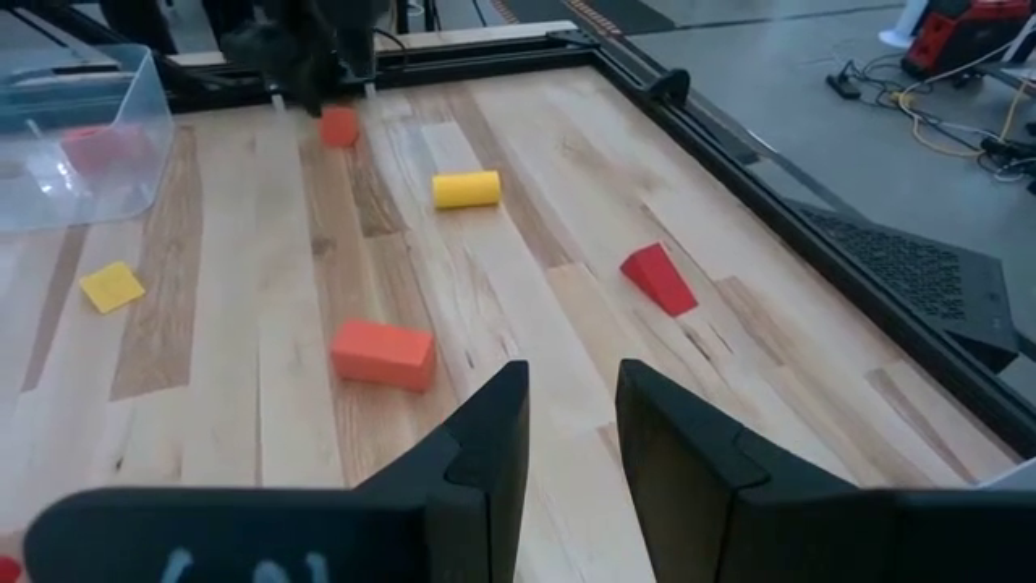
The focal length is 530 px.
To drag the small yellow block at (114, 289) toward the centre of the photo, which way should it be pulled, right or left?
right
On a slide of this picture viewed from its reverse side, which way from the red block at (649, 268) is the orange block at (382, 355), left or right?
right
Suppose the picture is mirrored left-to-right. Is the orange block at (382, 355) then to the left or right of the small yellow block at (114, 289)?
left
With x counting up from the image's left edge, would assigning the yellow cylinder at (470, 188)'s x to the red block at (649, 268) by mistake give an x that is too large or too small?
too small
